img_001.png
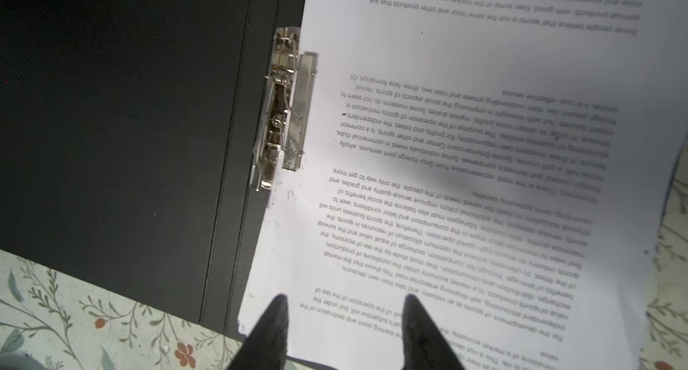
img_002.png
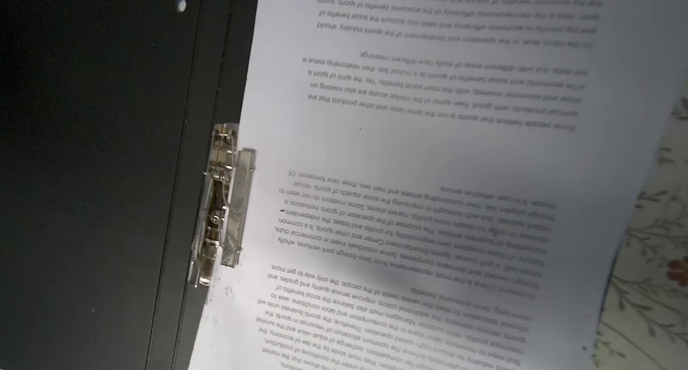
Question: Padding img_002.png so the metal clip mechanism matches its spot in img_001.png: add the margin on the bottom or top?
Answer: Bottom.

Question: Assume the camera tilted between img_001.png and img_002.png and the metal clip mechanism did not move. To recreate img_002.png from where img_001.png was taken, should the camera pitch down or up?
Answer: Up.

